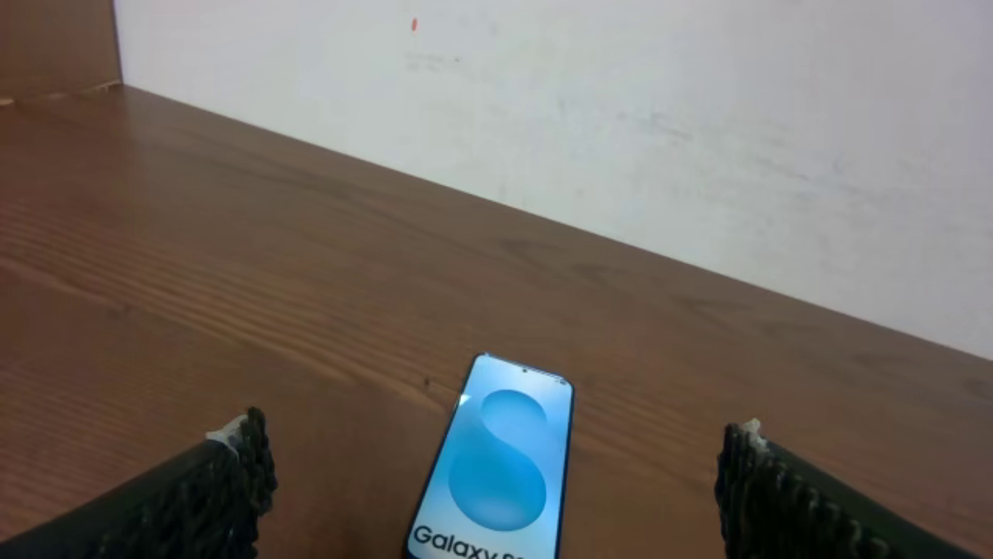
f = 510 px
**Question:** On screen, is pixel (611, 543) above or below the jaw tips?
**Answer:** Pixel (611, 543) appears below the jaw tips in the frame.

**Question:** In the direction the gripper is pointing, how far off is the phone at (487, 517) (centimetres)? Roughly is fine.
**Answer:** The phone at (487, 517): 11 centimetres.

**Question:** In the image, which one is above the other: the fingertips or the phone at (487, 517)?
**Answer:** In the image, the fingertips are above the phone at (487, 517).

